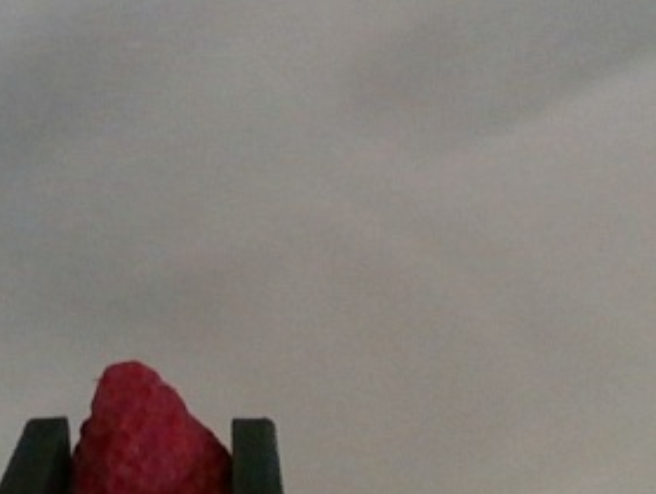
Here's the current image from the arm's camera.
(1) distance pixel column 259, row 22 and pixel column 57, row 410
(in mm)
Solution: Estimated: 149 mm.
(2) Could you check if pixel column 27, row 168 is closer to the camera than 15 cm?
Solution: No.
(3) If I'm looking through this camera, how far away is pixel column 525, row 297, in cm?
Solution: It's about 28.5 cm away.
